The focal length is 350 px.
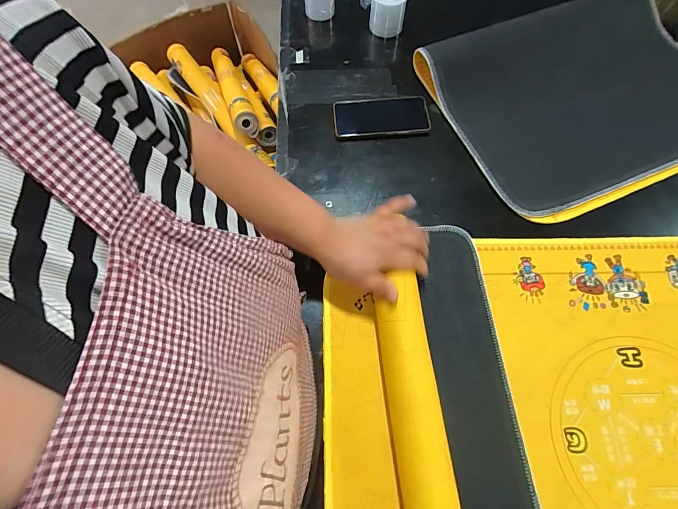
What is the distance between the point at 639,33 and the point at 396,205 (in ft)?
2.103

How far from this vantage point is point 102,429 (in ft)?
0.497

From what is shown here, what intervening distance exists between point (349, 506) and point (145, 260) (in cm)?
36.9

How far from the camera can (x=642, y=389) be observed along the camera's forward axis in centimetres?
44.3

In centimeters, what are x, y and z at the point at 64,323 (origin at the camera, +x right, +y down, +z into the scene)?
(-11.6, 2.9, 14.7)

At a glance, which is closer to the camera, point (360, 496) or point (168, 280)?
point (168, 280)

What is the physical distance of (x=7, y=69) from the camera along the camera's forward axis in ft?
0.489

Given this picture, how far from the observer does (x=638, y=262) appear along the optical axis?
0.507 m

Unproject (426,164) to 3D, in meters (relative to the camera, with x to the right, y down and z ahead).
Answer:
(0.146, -0.151, 0.580)

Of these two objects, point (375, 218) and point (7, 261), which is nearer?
point (7, 261)

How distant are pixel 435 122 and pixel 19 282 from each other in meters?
0.607

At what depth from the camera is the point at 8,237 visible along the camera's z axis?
0.138 m

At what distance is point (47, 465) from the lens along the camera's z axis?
134 millimetres

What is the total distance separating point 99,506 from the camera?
0.146 m

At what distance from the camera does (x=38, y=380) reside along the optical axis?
0.138 meters

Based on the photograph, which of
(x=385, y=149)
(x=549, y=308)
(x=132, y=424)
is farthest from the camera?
(x=385, y=149)

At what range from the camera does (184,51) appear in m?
1.056

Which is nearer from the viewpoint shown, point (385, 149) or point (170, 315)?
point (170, 315)

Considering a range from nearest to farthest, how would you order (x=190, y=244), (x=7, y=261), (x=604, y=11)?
(x=7, y=261) < (x=190, y=244) < (x=604, y=11)

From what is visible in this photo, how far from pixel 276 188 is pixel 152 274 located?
23.8cm

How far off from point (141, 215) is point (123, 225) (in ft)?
0.037

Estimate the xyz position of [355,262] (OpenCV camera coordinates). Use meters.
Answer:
(0.020, 0.010, 0.427)

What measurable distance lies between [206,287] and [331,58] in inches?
25.15
